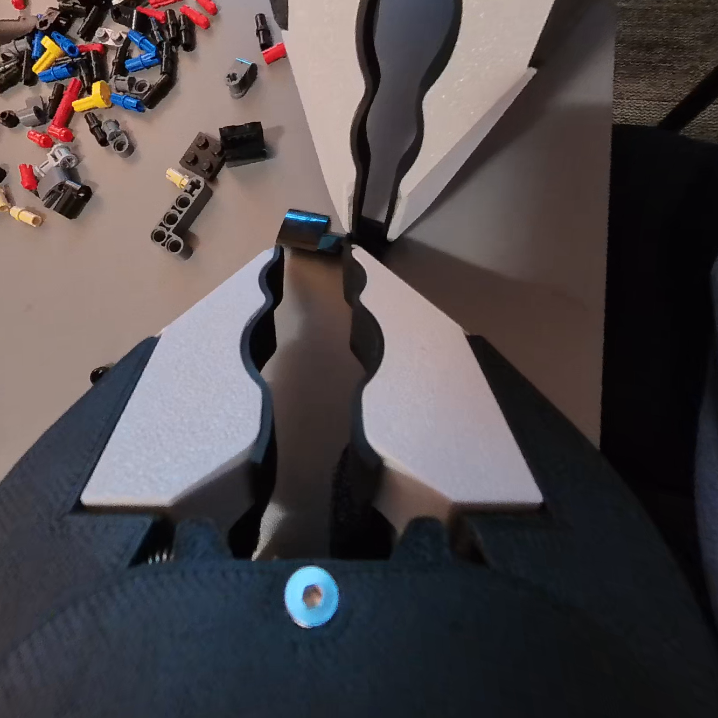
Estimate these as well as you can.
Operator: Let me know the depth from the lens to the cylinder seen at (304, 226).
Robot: 15.1cm
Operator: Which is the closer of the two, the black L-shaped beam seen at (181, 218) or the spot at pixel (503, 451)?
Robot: the spot at pixel (503, 451)
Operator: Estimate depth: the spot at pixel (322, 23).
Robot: 9.7cm
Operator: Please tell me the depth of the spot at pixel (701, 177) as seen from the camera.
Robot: 25.4cm
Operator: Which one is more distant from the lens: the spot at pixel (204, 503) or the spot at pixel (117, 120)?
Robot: the spot at pixel (117, 120)
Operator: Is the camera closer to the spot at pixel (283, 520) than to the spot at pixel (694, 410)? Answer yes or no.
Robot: yes
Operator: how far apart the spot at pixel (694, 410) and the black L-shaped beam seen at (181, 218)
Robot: 24.1cm
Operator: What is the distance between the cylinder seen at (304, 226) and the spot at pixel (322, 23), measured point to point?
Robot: 6.5cm
